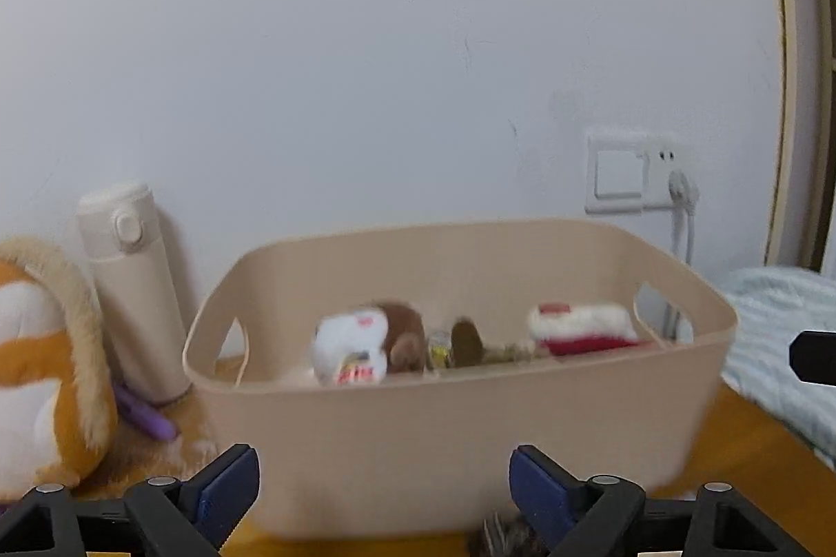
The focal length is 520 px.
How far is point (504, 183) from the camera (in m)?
0.487
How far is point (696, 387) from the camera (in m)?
0.231
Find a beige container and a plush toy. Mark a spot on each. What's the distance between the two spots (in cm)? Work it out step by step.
Beige container: pixel (411, 453), depth ≈ 23.1 cm
Plush toy: pixel (377, 341), depth ≈ 27.9 cm
Difference in the image plane ≈ 5.3 cm
Depth difference = 27.9 - 23.1 = 4.8 cm
Distance = √(difference in the image plane² + depth difference²) = √(5.3² + 4.8²) = 7.2 cm
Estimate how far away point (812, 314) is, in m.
0.401
